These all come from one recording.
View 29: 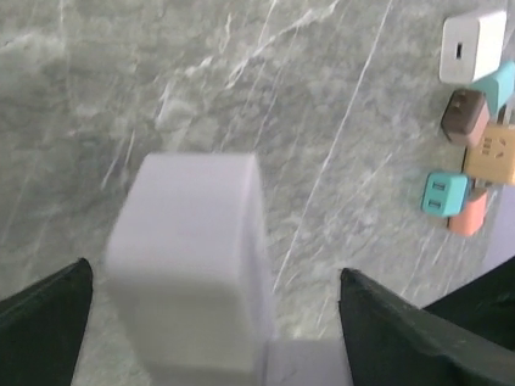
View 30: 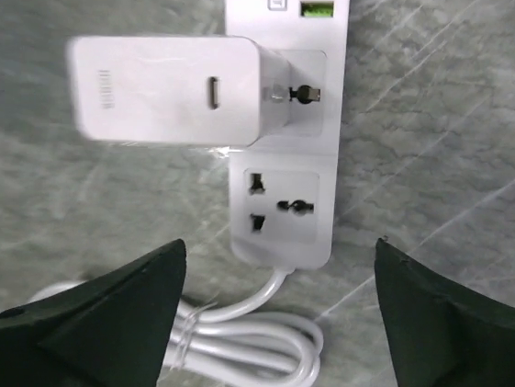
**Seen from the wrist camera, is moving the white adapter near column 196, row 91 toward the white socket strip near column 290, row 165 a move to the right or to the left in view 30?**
Right

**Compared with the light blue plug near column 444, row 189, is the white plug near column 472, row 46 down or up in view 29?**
Up

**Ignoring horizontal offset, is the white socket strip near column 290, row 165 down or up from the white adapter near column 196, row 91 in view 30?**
Down

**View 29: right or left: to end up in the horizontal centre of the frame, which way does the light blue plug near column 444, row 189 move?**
Left

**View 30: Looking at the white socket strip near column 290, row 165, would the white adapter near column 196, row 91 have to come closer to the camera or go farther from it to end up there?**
Farther

